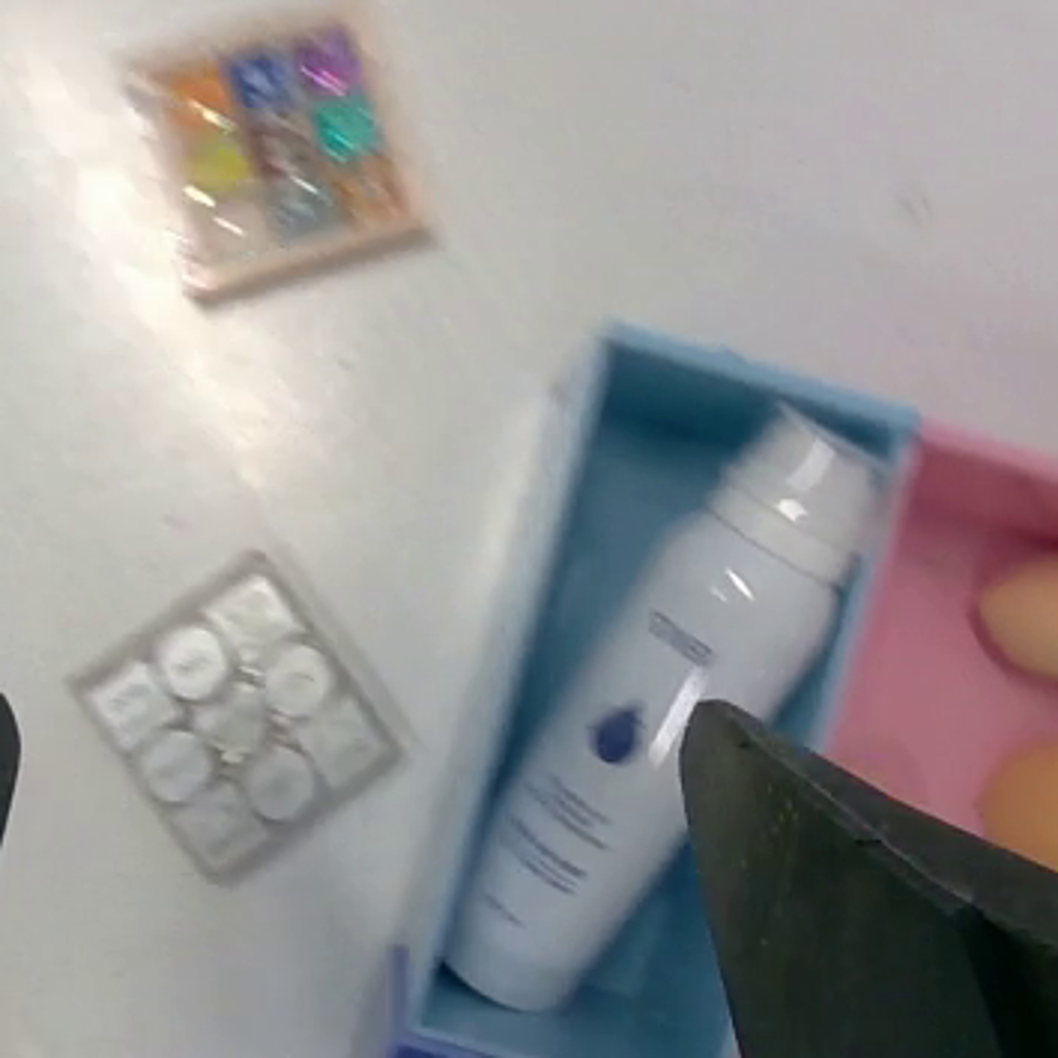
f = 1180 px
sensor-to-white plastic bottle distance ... 26.3 cm
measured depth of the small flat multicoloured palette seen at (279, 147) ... 33.0 cm
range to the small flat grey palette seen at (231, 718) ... 33.0 cm
